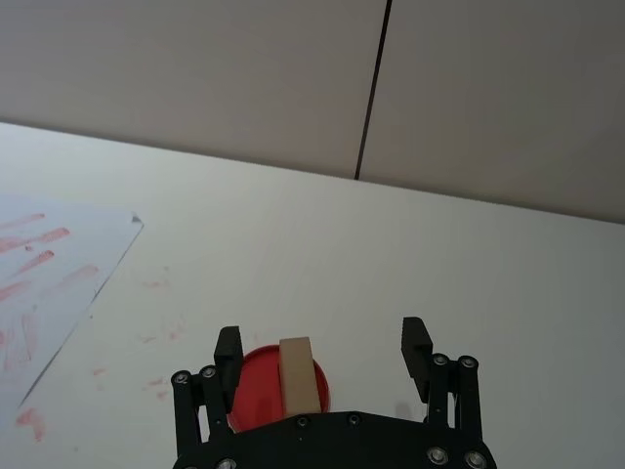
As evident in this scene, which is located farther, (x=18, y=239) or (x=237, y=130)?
(x=237, y=130)

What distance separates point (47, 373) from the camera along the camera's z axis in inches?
9.55

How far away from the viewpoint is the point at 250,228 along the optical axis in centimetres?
36.0

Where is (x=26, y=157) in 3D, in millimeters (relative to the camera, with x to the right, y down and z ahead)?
(-303, -82, 407)

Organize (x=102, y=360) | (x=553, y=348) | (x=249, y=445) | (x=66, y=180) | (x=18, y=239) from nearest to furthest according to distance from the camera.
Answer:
(x=249, y=445), (x=102, y=360), (x=553, y=348), (x=18, y=239), (x=66, y=180)

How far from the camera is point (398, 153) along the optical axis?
15.68 inches

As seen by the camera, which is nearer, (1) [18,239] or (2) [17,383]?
(2) [17,383]

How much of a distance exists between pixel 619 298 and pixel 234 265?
1.095 ft

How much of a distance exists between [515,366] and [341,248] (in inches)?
6.44

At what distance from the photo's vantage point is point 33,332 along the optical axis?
0.862 feet

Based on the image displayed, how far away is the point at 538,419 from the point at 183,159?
1.300 feet

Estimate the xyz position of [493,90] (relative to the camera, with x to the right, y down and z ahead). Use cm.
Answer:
(16.1, -12.7, 33.5)

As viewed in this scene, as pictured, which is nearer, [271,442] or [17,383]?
[271,442]

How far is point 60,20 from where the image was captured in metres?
0.364

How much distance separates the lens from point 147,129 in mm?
434

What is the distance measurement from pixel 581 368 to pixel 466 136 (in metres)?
0.219

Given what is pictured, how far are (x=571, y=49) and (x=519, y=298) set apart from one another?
0.670 ft

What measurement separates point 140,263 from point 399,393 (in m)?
0.226

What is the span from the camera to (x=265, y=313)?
292mm

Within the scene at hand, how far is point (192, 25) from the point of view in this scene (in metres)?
0.345

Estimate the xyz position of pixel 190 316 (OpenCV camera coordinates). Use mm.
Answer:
(-89, 60, 286)

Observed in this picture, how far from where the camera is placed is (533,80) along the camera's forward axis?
12.73 inches

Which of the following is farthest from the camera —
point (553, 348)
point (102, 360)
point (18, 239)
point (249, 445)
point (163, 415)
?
point (18, 239)
